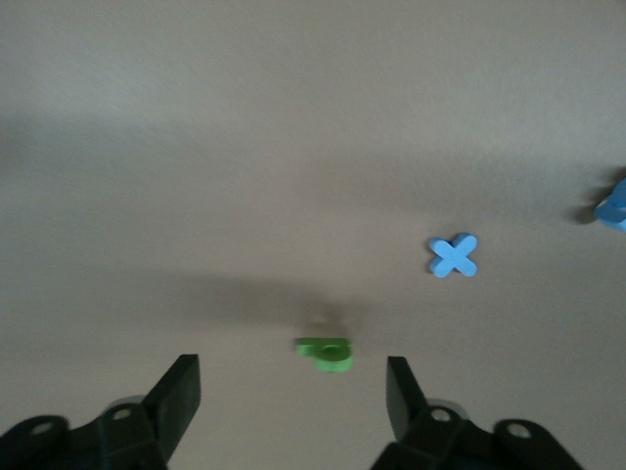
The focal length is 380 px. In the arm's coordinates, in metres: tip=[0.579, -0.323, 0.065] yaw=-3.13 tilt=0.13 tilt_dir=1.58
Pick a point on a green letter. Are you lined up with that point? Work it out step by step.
Green letter: pixel (326, 352)
Spot straight below the gripper: (299, 316)
Gap right in the picture: about 0.016 m
Gap up in the picture: about -0.017 m
Picture right, in the arm's axes = (cos(yaw), sin(yaw)) = (cos(-3.13), sin(-3.13)) = (-1.000, -0.012)
Picture up, in the arm's axes = (-sin(yaw), cos(yaw)) = (0.012, -1.000)
Move = gap right * picture right + gap up * picture up = 0.016 * (-1.000, -0.012) + (-0.017) * (0.012, -1.000) = (-0.016, 0.017) m
Target = tip + move = (0.579, -0.323) + (-0.016, 0.017) = (0.563, -0.306) m
Distance to move = sqrt((-0.016)^2 + 0.017^2) = 0.023 m
Lined up (within 0.02 m)? 0.023 >= 0.02, so no
